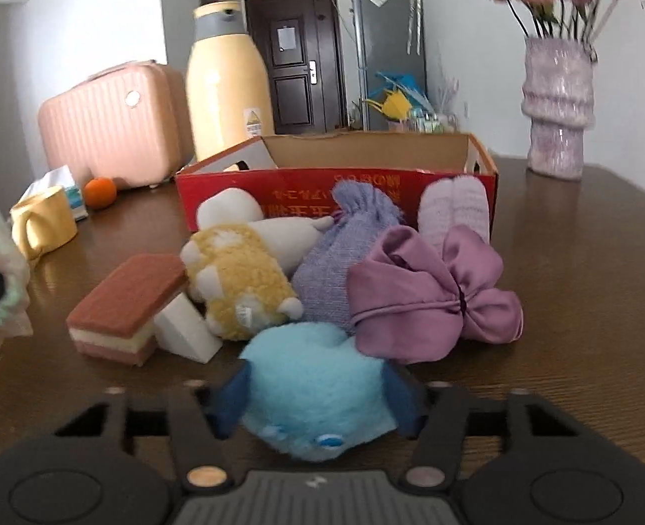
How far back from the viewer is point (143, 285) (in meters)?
0.25

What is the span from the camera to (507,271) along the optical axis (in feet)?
0.94

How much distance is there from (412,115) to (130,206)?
6.963 ft

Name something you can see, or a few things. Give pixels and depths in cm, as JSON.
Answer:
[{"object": "lavender drawstring bag", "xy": [341, 249], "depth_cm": 24.0}, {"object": "purple satin pouch", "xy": [433, 294], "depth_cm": 17.0}, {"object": "light blue plush", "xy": [311, 393], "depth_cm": 13.2}, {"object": "yellow fuzzy toy", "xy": [242, 284], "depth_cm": 20.9}, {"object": "layered sponge", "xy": [128, 314], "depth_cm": 21.8}]

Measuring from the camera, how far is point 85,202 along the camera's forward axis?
553 millimetres

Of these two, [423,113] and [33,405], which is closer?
[33,405]

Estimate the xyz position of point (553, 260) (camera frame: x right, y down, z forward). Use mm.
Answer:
(211, -4, 294)

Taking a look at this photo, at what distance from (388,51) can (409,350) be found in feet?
10.23

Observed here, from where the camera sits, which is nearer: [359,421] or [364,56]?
[359,421]

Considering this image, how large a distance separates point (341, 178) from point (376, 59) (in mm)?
2915

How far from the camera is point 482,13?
1.26 meters

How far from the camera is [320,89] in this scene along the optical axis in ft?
14.45

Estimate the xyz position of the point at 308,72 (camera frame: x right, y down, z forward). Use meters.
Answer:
(-0.170, -2.423, 4.313)

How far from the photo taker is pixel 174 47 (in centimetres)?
247.2

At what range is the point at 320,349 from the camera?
6.06 inches

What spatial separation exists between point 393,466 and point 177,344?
0.15 metres

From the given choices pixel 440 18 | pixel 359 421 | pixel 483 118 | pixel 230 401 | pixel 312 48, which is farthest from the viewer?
pixel 312 48

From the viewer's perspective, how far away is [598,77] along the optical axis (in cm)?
58.0
